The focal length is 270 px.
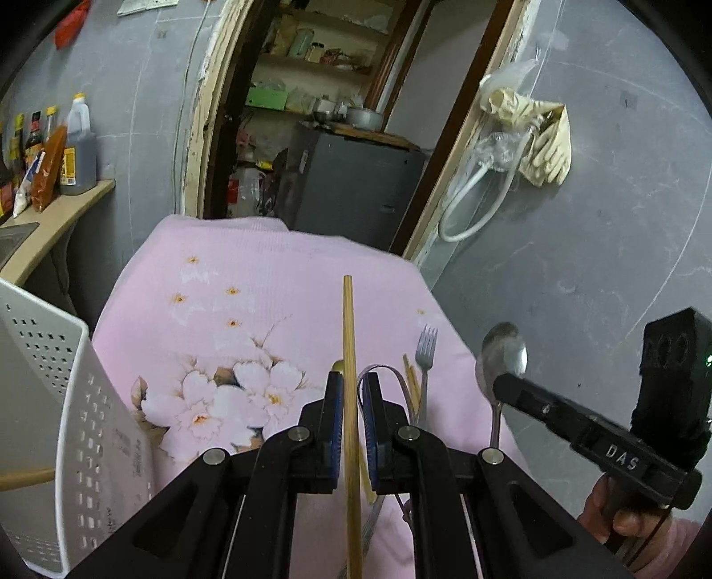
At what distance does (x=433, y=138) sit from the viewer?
3.366 feet

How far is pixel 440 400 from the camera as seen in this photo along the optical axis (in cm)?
29.6

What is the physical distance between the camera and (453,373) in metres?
0.34

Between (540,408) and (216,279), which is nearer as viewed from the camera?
(540,408)

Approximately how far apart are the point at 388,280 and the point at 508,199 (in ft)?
1.76

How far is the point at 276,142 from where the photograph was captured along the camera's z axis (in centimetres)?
155.7

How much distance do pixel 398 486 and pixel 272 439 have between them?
0.04m

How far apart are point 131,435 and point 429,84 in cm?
163.1

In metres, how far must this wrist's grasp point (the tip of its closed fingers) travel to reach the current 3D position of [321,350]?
0.17

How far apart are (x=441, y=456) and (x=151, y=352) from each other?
26.5 centimetres

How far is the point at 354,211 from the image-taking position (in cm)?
111.3

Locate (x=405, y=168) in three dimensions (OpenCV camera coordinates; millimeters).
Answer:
(227, -606, 1042)

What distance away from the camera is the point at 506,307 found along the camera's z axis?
68.6cm

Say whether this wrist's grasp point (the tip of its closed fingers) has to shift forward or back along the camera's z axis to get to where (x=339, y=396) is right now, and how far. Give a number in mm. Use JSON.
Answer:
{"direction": "back", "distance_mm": 29}

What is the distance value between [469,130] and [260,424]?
0.86 metres

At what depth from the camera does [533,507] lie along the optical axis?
0.140 ft

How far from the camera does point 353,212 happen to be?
1.11 m

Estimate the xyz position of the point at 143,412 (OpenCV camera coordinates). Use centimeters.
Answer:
(-18.1, 8.8, 17.4)

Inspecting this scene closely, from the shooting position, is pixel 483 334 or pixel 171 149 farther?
pixel 483 334

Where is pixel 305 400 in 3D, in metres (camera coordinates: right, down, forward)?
(-0.043, 0.084, 0.246)

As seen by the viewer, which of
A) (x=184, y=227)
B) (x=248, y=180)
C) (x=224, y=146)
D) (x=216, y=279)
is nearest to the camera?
(x=216, y=279)

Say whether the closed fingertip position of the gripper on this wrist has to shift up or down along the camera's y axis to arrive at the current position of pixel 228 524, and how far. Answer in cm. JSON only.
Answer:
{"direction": "down", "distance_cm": 2.1}

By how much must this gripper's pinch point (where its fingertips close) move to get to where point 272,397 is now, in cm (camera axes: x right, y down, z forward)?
(-7.3, 4.5, 10.5)

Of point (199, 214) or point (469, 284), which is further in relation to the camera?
point (469, 284)

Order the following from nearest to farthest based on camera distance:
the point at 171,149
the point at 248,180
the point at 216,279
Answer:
the point at 216,279, the point at 171,149, the point at 248,180

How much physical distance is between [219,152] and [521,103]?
4.332ft

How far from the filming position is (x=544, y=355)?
559 millimetres
